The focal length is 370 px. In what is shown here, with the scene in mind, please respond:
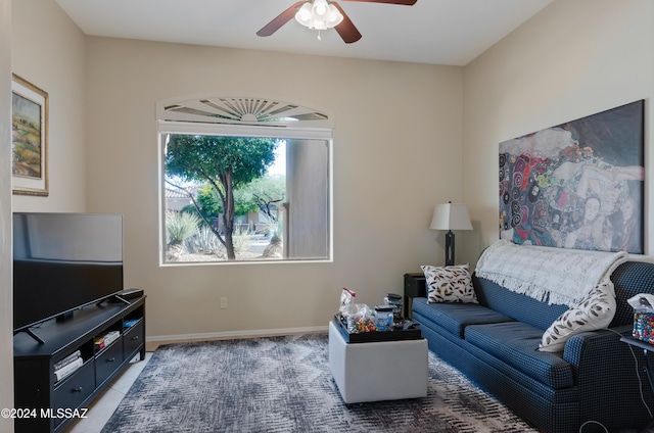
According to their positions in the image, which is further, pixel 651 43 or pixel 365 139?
pixel 365 139

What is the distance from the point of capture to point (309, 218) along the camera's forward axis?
4.15 metres

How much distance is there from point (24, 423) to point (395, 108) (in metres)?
3.99

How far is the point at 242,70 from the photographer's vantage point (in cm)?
382

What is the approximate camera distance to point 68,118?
3.21 metres

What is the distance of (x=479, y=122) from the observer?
13.2 feet

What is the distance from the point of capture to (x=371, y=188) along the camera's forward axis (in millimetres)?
4133

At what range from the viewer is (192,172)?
12.7ft

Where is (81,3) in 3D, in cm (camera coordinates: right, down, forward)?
(-201, -174, 299)

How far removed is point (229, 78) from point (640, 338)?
12.5 ft

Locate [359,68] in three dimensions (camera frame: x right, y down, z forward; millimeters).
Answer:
(358, -1643, 4074)

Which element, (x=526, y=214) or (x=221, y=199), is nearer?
(x=526, y=214)

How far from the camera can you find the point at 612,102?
2.53 metres

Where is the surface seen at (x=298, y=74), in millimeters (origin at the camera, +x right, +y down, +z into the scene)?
(-303, -1535, 3941)

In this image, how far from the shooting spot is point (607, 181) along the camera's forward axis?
101 inches

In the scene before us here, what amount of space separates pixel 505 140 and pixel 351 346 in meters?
2.59

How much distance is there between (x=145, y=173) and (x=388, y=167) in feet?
8.44

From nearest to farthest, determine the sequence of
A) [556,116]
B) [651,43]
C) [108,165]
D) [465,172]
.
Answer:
[651,43]
[556,116]
[108,165]
[465,172]

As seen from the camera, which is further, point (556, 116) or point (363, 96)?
point (363, 96)

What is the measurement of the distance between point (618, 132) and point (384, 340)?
212cm

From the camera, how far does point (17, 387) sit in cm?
178

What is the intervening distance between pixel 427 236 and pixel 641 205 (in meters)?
2.11

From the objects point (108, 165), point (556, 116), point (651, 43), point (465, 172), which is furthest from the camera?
point (465, 172)
